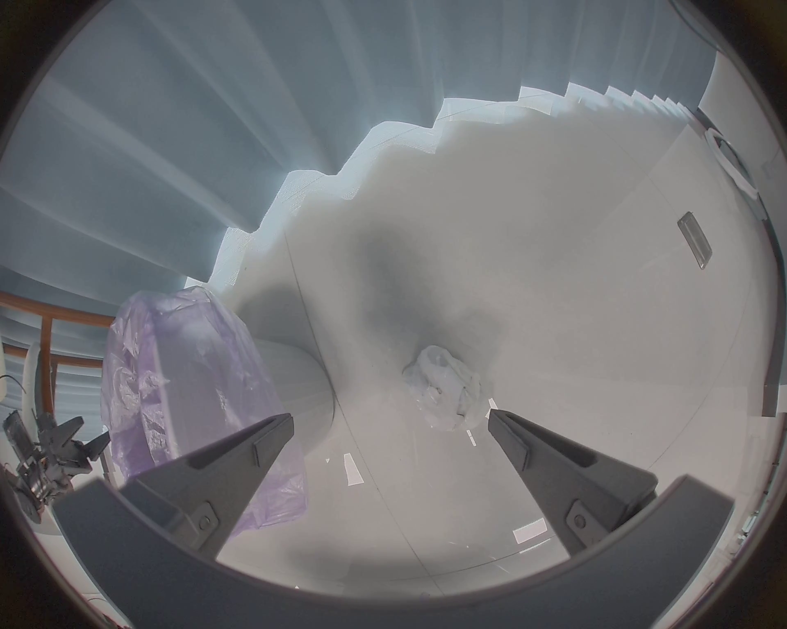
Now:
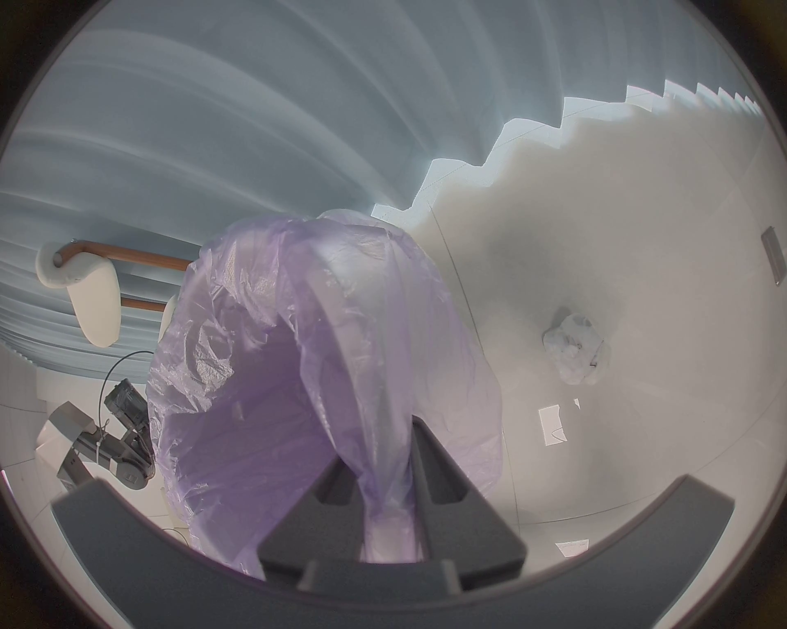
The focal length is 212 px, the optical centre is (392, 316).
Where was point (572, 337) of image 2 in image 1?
[430, 377]
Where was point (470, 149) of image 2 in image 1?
[322, 159]
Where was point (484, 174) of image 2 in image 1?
[344, 184]
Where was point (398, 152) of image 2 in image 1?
[238, 166]
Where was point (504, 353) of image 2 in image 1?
[360, 397]
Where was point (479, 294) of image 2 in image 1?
[327, 328]
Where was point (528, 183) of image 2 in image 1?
[387, 192]
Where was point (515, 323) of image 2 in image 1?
[368, 361]
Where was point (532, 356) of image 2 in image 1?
[394, 399]
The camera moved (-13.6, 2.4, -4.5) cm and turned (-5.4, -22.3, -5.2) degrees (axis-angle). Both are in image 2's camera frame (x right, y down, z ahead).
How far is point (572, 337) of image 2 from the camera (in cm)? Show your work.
Same point in image 1: (430, 377)
Lens distortion: too large to triangulate
Depth ≈ 24.5 cm
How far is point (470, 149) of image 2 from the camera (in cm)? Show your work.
Same point in image 1: (322, 159)
Lens distortion: too large to triangulate
Depth ≈ 35.6 cm
